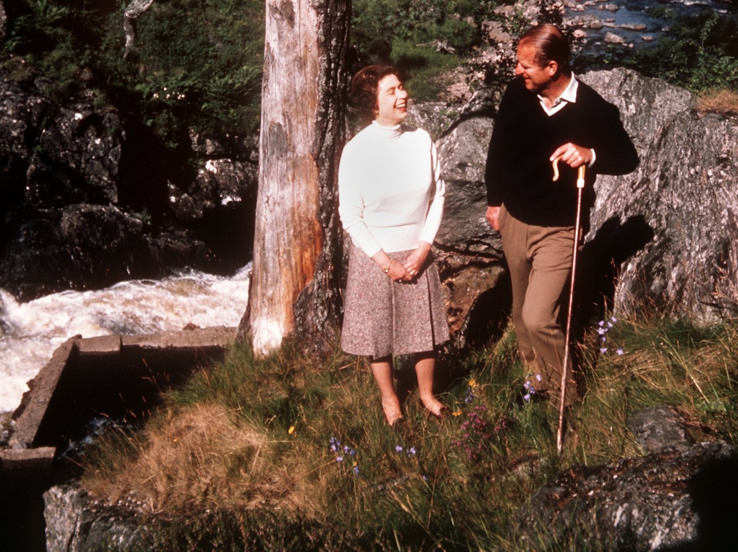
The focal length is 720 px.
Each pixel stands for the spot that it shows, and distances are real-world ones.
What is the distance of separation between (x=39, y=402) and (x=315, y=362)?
96.6 inches

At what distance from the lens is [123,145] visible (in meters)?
10.0

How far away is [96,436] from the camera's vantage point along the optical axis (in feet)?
18.4

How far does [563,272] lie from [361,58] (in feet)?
27.4

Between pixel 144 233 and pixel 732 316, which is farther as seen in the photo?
pixel 144 233

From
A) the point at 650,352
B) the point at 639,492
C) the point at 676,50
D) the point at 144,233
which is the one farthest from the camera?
the point at 676,50

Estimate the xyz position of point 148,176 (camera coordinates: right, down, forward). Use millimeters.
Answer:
(-3112, -1407, 10160)

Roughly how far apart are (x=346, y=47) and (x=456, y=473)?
10.2 ft

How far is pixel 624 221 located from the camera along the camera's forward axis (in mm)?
5636

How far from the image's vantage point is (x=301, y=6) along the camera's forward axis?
16.3 ft

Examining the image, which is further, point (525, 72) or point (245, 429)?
point (245, 429)

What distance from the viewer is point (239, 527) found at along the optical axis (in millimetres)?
3659

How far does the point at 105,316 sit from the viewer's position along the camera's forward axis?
843cm

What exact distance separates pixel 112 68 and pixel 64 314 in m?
4.32

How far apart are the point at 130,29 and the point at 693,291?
8.57 metres

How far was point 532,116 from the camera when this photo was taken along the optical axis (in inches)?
159

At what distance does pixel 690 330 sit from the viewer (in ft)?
14.8

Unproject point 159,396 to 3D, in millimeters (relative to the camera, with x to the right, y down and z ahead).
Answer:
(-1741, 1001, 5990)

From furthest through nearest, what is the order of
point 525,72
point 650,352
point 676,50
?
point 676,50, point 650,352, point 525,72

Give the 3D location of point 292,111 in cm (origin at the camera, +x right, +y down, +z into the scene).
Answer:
(-54, -117, 513)

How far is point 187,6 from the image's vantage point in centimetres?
1230

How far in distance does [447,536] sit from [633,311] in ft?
8.37

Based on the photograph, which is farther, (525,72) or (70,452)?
(70,452)
